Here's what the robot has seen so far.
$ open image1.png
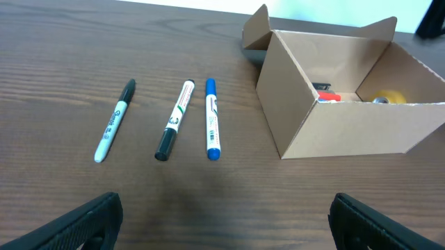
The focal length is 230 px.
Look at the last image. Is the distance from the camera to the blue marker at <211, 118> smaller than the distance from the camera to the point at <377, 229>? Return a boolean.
false
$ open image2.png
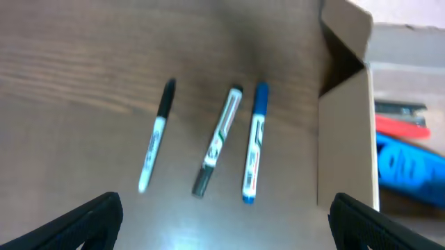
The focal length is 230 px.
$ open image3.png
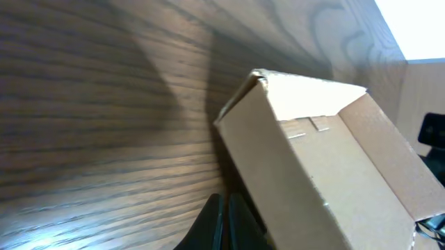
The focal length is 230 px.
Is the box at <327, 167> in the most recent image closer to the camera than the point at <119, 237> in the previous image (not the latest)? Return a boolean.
true
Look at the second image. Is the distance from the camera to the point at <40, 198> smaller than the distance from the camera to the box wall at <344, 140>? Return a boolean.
false
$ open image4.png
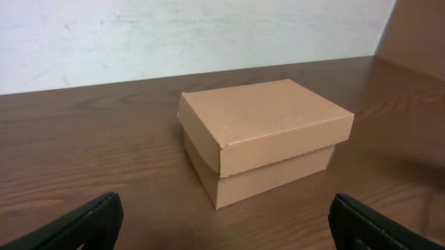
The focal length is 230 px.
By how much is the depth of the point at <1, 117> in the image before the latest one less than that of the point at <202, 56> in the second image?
22.2 cm
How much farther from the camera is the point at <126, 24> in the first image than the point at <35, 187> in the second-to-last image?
36.6 cm
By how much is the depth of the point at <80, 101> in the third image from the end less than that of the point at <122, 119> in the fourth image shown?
15.7 cm
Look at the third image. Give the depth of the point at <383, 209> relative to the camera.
19.5 cm
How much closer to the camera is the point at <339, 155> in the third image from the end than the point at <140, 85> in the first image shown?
11.2 cm
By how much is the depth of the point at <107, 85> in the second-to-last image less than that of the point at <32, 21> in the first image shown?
30.9 cm
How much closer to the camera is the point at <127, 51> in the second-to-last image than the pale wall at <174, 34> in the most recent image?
46.5 cm
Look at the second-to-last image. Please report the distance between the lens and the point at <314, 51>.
24.2 cm
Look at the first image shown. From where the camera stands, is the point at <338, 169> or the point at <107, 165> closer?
the point at <107, 165>
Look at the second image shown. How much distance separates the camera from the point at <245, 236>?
26.0 cm
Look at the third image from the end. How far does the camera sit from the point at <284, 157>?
27.7 cm
